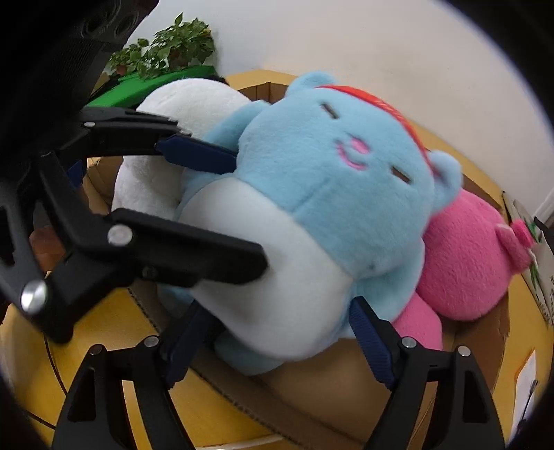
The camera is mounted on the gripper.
Tell me the distance from the viewpoint to pixel (x=403, y=330).
[a] 14 cm [b] 25 cm [c] 7 cm [d] 47 cm
=> [a] 14 cm
need distance the yellow table at (x=221, y=415) to pixel (x=172, y=123)
[a] 23 cm [b] 15 cm [c] 10 cm [d] 34 cm
=> [a] 23 cm
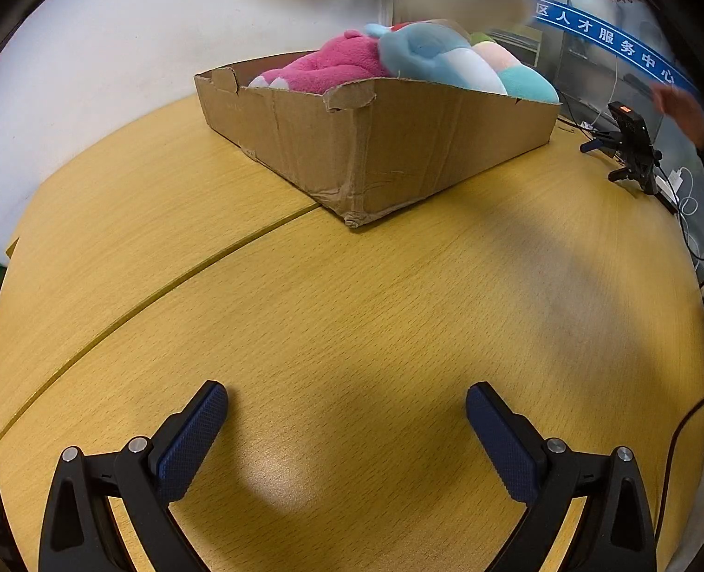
Tell me the distance from the viewpoint to pixel (x=476, y=215).
[a] 34 cm [b] 21 cm [c] 13 cm
=> [b] 21 cm
need distance pixel (x=140, y=209) to pixel (x=176, y=367)
[a] 34 cm [b] 19 cm
=> [b] 19 cm
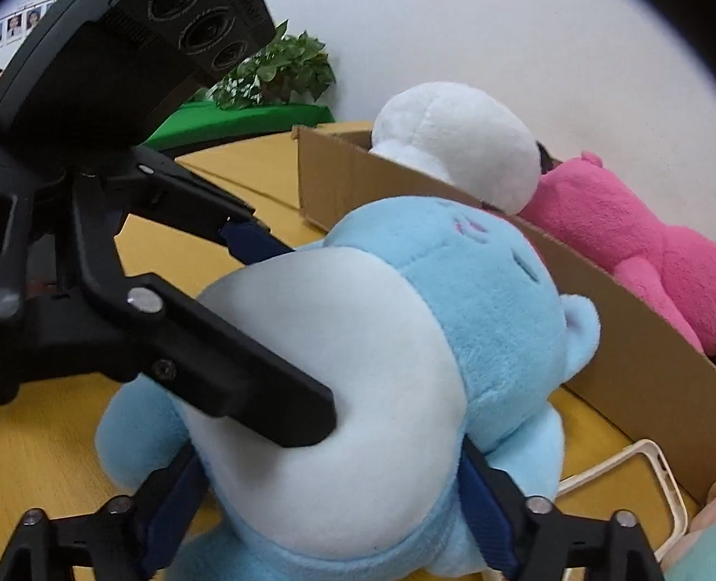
Tell me the distance from the viewpoint to the green plant at (x=281, y=70).
[a] 70 cm [b] 102 cm
=> [b] 102 cm
need distance the green plant at (x=281, y=70) to pixel (x=326, y=161)
[a] 57 cm [b] 31 cm [c] 105 cm [d] 17 cm
=> [c] 105 cm
